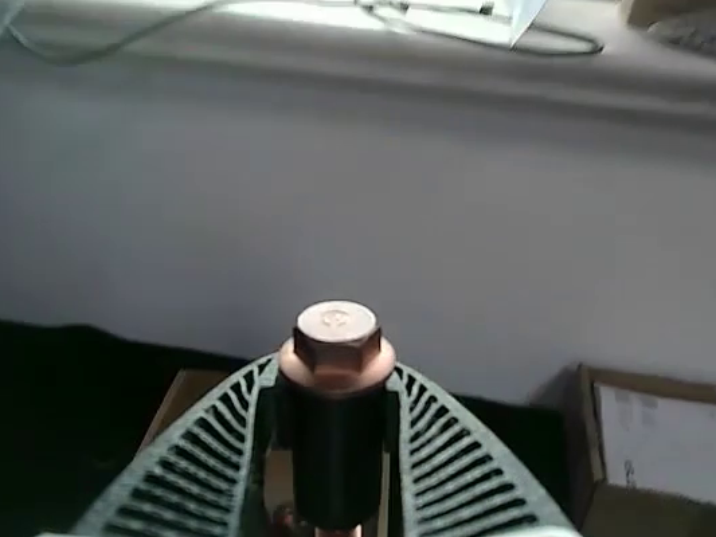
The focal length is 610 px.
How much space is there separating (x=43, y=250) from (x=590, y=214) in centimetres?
43.0

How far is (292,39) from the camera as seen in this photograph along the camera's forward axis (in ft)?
1.273

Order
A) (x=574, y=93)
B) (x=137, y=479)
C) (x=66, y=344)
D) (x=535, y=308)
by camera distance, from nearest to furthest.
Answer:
1. (x=137, y=479)
2. (x=574, y=93)
3. (x=535, y=308)
4. (x=66, y=344)

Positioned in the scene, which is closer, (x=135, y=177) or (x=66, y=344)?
(x=135, y=177)

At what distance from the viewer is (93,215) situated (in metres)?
0.481

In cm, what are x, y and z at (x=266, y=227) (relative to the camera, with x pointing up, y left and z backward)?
(3.0, 6.7, -45.0)

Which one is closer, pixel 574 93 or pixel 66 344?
pixel 574 93

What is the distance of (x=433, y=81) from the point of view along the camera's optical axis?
38.0cm

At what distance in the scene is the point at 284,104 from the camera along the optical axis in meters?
0.403

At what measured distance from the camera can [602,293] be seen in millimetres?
421

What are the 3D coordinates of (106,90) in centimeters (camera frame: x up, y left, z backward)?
(12.4, 17.5, -42.6)

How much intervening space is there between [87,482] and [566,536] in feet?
1.434

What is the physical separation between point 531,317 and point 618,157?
0.128 metres

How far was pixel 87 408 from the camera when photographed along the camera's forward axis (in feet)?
1.649

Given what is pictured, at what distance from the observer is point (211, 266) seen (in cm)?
47.9

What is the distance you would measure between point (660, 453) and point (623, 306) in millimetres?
97

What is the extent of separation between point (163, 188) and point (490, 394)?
29.9 cm

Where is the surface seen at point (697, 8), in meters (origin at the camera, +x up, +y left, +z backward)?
(0.152, -0.199, -0.361)

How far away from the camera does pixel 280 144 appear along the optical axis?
1.362ft

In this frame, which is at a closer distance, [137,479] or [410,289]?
[137,479]

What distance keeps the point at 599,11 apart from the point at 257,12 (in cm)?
22.6

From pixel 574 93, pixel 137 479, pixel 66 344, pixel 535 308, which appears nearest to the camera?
pixel 137 479

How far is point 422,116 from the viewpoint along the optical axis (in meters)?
0.387
